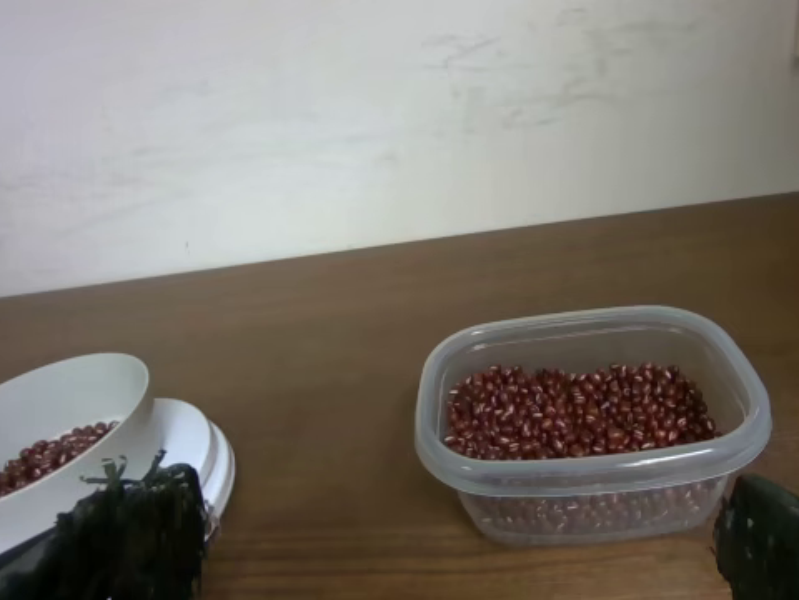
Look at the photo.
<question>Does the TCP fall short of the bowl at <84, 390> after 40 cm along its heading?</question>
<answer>No</answer>
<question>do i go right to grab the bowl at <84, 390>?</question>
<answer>No</answer>
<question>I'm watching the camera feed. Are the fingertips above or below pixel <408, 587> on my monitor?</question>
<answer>Above</answer>
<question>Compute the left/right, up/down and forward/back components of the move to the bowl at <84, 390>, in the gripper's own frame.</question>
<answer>24.1 cm to the left; 11.9 cm down; 20.5 cm forward</answer>
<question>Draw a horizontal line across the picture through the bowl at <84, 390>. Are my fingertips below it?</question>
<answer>Yes</answer>
